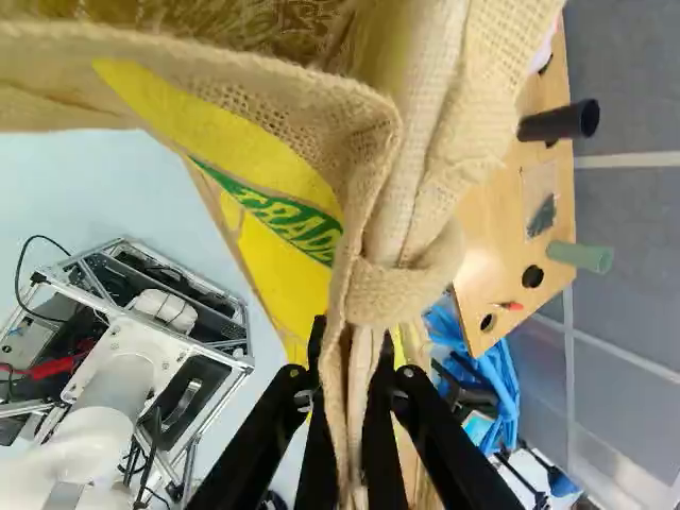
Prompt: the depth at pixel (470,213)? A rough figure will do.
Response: 76 cm or so.

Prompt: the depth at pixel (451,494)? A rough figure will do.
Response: 9 cm or so.

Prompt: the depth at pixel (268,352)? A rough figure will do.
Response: 135 cm or so.

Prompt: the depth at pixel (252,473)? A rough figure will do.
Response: 9 cm or so.

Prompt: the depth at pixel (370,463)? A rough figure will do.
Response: 9 cm or so.

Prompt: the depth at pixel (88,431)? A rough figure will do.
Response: 41 cm or so.

